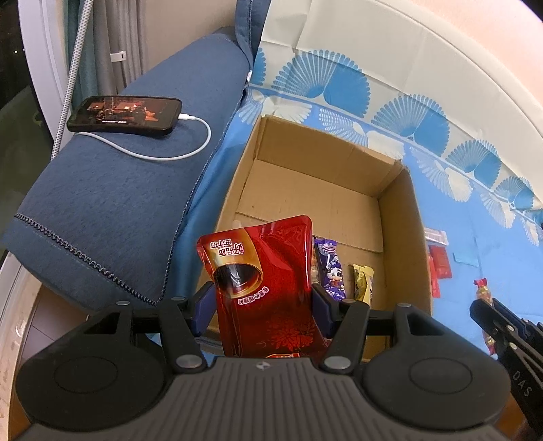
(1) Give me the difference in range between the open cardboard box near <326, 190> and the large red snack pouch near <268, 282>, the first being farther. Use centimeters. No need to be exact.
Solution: By about 32cm.
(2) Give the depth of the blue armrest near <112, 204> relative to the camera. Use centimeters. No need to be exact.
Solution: Approximately 23cm.
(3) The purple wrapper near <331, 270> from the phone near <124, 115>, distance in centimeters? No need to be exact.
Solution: About 35cm.
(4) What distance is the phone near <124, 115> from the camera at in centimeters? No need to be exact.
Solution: 27cm from the camera.
